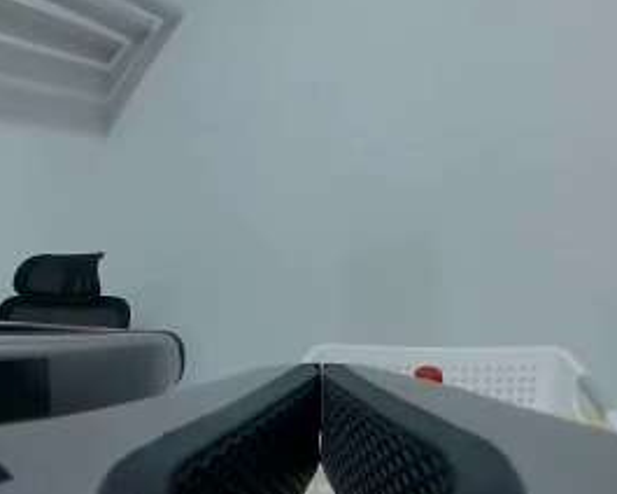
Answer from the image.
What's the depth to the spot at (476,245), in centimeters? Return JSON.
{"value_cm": 90.6}
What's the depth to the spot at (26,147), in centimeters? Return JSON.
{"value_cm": 120.0}
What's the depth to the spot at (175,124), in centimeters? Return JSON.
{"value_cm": 128.7}
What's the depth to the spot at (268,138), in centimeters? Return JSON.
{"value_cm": 112.3}
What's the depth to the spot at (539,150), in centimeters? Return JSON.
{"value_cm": 79.9}
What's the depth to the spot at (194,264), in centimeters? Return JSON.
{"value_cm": 132.1}
